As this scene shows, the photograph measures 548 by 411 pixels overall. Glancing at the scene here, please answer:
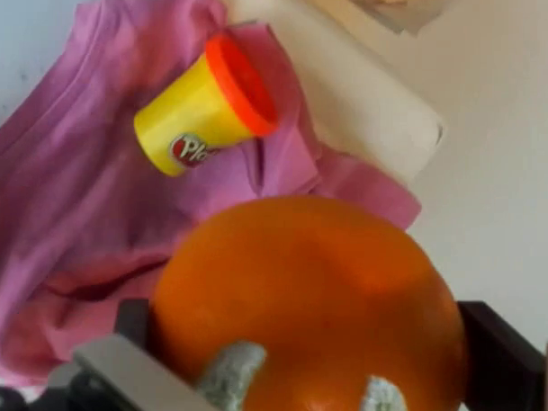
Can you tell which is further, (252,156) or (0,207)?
(252,156)

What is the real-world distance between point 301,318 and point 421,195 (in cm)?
49.9

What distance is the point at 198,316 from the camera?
13.8 centimetres

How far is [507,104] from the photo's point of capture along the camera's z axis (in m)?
0.607

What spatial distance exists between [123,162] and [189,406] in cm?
23.6

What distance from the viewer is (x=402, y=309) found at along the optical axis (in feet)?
0.463

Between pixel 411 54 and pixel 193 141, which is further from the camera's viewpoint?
pixel 411 54

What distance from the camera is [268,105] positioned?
0.320 metres

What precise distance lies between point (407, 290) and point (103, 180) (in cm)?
20.7

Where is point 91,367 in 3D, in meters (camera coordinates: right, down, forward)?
(-0.032, 0.028, 0.111)

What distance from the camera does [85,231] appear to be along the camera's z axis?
0.312 meters

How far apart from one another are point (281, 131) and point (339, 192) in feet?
0.253

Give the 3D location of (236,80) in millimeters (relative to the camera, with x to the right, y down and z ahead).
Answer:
(-18, -56, 300)

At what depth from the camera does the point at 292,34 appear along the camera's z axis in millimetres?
345

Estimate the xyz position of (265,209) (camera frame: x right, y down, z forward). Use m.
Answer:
(-0.002, 0.001, 0.154)

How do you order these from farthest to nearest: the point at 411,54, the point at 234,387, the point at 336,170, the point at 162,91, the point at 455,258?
the point at 455,258, the point at 411,54, the point at 336,170, the point at 162,91, the point at 234,387

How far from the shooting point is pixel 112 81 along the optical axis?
305 millimetres

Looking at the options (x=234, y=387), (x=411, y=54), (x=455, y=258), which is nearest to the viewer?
(x=234, y=387)

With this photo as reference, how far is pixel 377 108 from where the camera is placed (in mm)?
389

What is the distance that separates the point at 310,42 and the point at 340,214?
0.707 ft

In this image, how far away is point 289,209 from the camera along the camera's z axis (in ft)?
0.501

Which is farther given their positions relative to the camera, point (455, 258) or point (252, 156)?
point (455, 258)

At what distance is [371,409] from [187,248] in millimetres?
53
